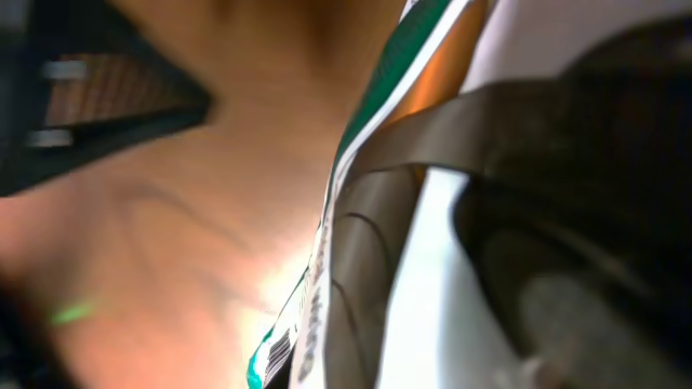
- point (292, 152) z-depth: 8.3 in
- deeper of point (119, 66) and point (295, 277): point (295, 277)
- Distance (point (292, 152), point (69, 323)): 9.7 in
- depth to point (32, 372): 11.7 in
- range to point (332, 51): 8.0 in
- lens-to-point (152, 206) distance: 9.9 in
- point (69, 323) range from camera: 11.3 in
